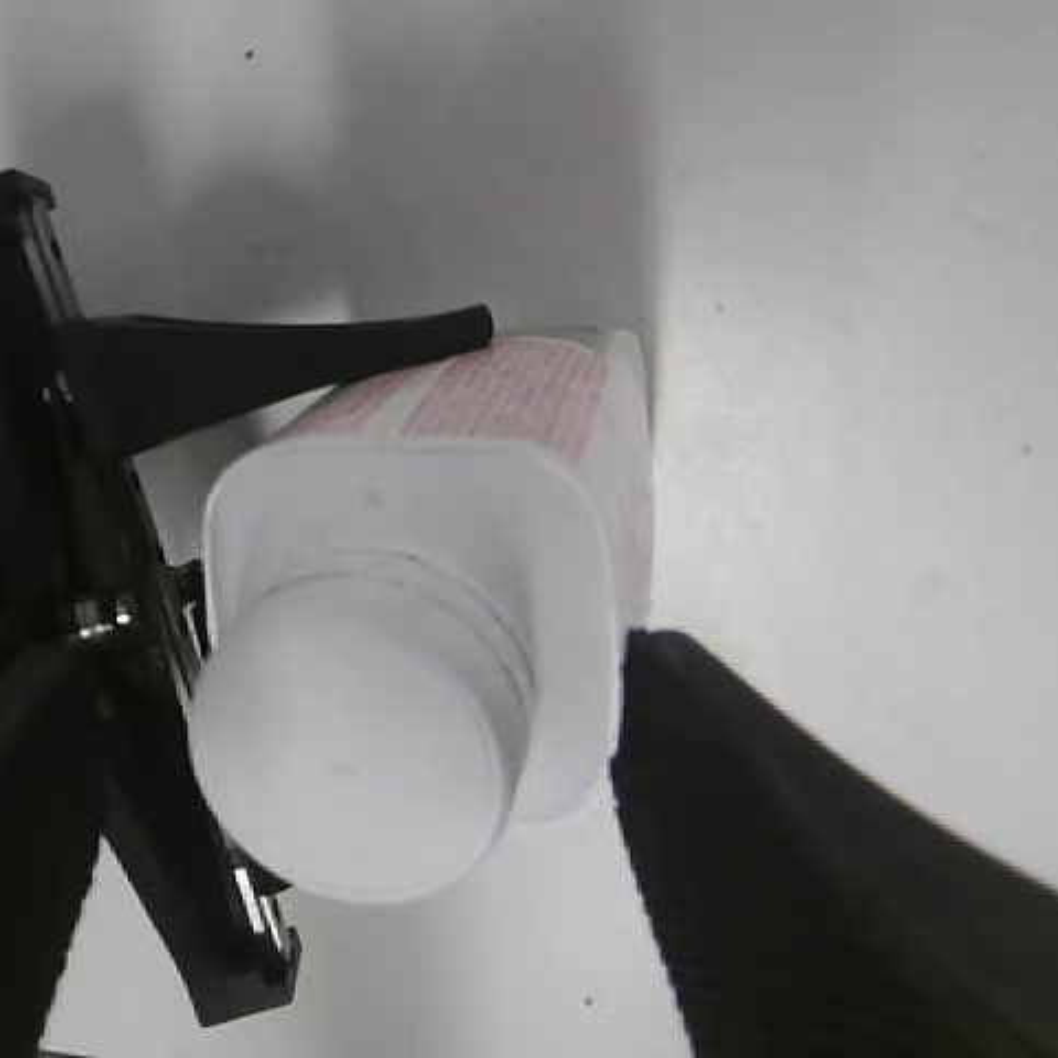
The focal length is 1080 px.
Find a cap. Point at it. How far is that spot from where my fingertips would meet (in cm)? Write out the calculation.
Where the fingertips would meet: pixel (362, 715), depth ≈ 12.1 cm
Cap: pixel (358, 761), depth ≈ 11.4 cm
Forward = object depth - fingertip depth = 11.4 - 12.1 = -0.7 cm
Right of the fingertips ≈ 0.0 cm
Down from the fingertips ≈ 0.3 cm
Total distance = √(forward² + right² + down²) = √((-0.7)² + 0.0² + 0.3²) = 0.8 cm
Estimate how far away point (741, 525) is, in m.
0.222
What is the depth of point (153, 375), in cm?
16.7
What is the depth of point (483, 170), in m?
0.209
